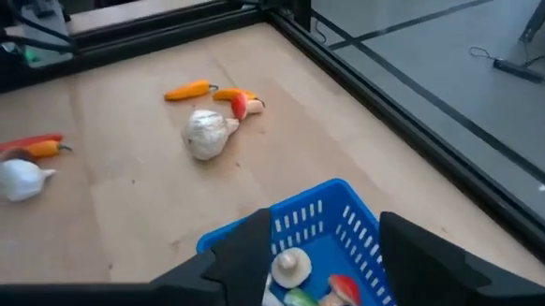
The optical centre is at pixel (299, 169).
Assuming camera axes x right, y up, z forward, what's the position vector of the red mushroom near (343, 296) with respect to the gripper fingertips, in centimeters?

(1.8, -6.9, 9.9)

